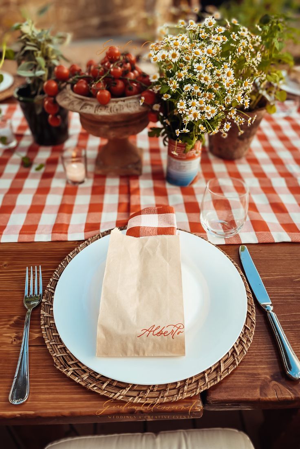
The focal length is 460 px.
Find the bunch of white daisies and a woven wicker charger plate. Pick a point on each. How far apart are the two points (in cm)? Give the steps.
Bunch of white daisies: pixel (205, 79), depth ≈ 80.7 cm
Woven wicker charger plate: pixel (133, 389), depth ≈ 63.2 cm
Gap across the image ≈ 49.4 cm
Depth gap = 80.7 - 63.2 = 17.5 cm
Distance = √(gap across the image² + depth gap²) = √(49.4² + 17.5²) = 52.4 cm
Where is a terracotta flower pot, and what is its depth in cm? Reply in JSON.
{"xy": [111, 129], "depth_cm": 98.2}
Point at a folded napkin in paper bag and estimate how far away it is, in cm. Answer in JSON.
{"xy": [141, 295], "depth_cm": 68.1}
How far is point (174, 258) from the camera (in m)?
0.715
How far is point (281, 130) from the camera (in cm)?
124.9
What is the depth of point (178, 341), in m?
0.637
